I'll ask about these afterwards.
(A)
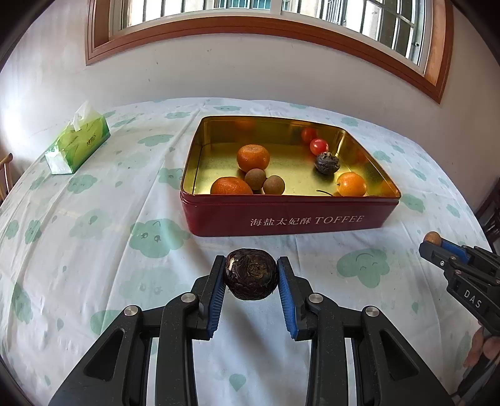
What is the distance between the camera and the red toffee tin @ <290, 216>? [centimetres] 16.5 cm.
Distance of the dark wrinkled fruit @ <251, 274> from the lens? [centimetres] 10.2 cm.
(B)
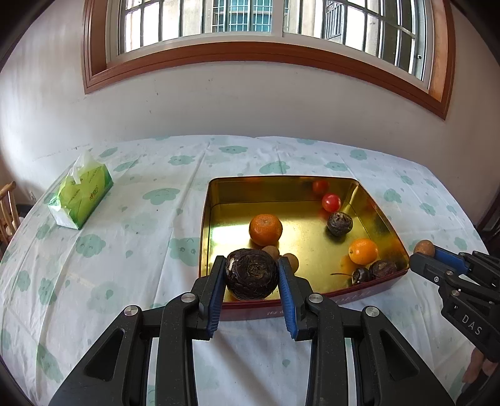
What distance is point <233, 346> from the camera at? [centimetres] 15.1 cm.
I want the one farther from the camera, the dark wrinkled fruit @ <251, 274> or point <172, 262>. Point <172, 262>.
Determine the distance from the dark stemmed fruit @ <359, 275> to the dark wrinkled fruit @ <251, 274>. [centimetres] 15.7 cm.
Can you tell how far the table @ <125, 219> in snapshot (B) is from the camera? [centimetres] 26.4 cm.
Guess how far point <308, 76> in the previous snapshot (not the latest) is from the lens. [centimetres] 51.1 cm.
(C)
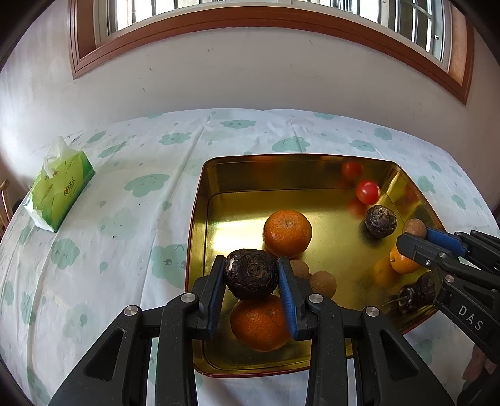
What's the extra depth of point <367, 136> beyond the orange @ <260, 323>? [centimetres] 24.6 cm.
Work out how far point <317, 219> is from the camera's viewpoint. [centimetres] 19.3 cm.
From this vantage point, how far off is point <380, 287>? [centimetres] 14.0 cm.
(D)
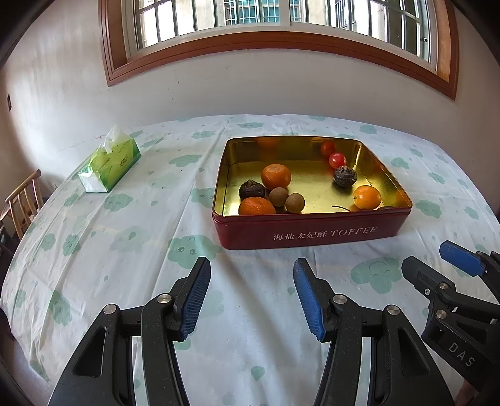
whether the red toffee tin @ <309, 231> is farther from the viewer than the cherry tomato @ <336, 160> Nope.
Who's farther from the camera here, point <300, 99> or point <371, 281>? Point <300, 99>.
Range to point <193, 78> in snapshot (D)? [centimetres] 55.3 cm.
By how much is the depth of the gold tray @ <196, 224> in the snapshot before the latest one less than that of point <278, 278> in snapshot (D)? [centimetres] 4.5 cm.
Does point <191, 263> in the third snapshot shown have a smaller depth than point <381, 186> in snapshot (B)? Yep.
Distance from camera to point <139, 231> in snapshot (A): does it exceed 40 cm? Nope.
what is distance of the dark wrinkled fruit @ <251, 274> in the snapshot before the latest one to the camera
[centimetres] 10.2 cm.
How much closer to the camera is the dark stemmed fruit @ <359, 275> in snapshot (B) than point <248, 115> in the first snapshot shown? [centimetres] 20.9 cm.
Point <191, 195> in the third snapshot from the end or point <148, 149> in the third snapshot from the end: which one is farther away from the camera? Point <148, 149> in the third snapshot from the end.
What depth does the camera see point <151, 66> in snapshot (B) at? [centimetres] 43.2 cm.
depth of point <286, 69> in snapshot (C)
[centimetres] 41.2 cm.
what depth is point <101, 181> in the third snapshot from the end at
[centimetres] 28.7 cm.
